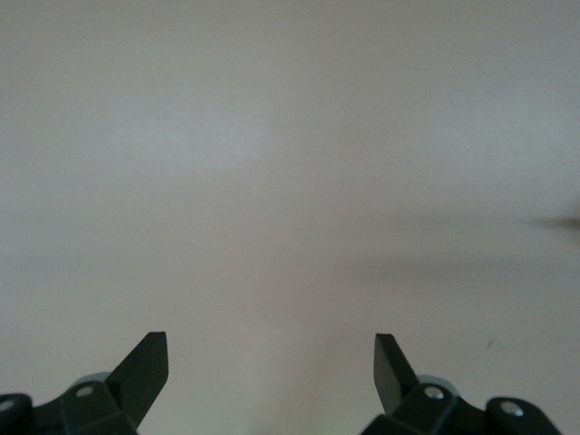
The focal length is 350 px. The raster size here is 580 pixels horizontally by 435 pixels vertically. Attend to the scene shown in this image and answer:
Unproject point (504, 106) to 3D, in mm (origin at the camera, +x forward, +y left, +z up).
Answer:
(556, -338, 184)

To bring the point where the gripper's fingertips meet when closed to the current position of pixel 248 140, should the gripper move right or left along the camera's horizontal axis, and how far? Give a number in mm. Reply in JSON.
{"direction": "left", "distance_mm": 63}

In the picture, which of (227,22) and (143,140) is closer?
(227,22)

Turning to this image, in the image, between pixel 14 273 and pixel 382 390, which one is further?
pixel 14 273

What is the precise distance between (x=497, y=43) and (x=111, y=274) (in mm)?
755

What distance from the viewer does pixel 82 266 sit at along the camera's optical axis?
0.639 metres

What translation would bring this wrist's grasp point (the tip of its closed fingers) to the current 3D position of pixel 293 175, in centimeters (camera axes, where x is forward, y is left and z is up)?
(42.8, -1.1, 14.0)

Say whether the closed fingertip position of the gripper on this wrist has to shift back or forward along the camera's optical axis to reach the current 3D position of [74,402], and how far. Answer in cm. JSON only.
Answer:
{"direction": "back", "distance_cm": 6.3}

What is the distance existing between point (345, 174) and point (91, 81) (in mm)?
456

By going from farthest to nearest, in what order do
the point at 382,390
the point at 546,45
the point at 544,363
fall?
the point at 544,363 > the point at 546,45 > the point at 382,390

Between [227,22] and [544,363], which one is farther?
[544,363]

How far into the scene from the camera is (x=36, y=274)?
64.6 centimetres

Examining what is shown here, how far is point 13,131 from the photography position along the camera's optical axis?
0.609m

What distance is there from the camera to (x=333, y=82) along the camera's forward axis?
0.566m

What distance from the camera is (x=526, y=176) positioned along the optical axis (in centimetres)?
57.0

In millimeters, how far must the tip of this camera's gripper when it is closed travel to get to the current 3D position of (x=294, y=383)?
540

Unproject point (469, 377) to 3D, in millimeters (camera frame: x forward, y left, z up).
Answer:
(627, -319, -281)

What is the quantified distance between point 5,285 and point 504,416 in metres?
0.819

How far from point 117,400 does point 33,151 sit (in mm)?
662

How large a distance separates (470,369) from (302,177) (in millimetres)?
456

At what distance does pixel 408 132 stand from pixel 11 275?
2.487 feet

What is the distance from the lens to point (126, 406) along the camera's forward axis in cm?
11.8

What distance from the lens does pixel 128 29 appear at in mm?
572

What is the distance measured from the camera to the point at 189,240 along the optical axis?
62.0 cm

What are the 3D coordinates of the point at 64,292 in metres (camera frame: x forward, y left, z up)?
(0.649, 0.425, -0.132)

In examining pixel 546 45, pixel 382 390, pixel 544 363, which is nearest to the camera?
pixel 382 390

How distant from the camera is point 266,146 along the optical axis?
587mm
